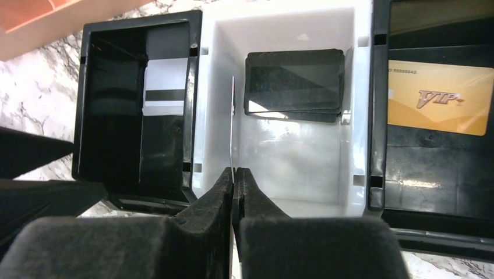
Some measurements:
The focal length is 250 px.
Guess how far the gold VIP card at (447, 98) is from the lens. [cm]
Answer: 20.8 cm
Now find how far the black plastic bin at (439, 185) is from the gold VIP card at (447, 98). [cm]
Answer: 7.3 cm
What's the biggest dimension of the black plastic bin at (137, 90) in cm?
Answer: 18.0 cm
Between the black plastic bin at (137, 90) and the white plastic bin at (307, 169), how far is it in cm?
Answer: 20.7 cm
